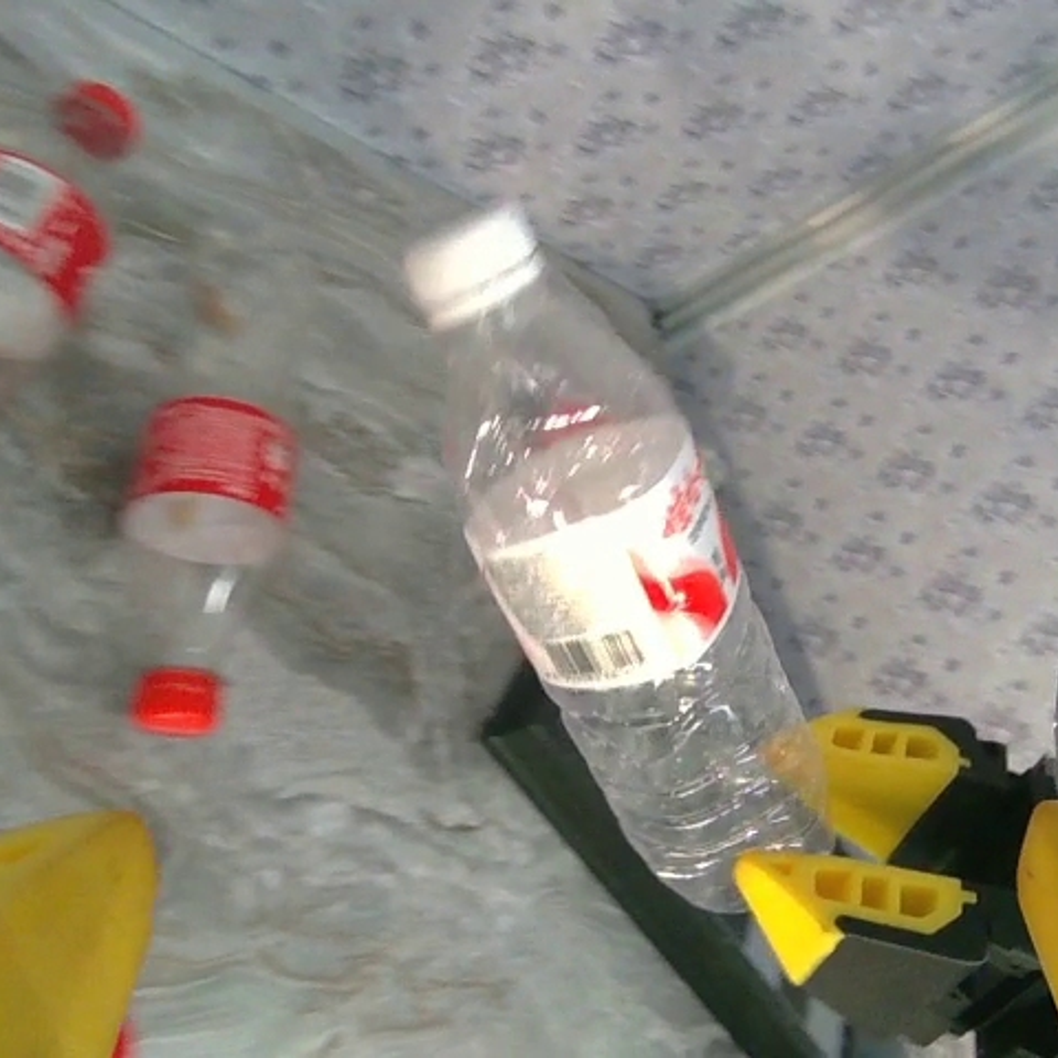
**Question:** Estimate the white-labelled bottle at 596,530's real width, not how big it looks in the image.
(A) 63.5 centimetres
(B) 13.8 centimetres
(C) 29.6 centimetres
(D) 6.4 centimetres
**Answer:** D

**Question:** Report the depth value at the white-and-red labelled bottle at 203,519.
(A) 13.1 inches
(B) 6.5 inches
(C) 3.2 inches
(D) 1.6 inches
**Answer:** A

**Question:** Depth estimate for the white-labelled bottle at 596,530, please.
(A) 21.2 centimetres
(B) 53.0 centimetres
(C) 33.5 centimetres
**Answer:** A

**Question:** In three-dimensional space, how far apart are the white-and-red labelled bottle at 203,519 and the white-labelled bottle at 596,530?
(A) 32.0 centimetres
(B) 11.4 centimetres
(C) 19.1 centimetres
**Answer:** C

